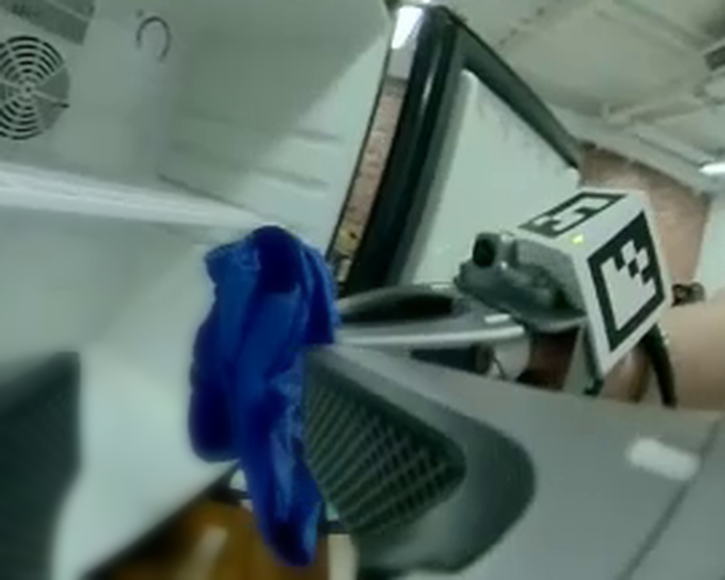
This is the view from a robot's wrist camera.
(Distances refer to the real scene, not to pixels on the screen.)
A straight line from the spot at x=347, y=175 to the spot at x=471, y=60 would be 158 mm long.
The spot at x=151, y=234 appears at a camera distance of 374 mm.
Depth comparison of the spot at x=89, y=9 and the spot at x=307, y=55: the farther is the spot at x=307, y=55.
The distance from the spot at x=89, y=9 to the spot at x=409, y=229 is 325 mm.
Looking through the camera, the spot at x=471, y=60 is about 348 mm away.
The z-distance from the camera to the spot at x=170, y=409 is 379 mm.
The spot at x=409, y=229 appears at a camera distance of 351 mm.
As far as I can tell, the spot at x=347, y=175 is 337 mm from the camera.
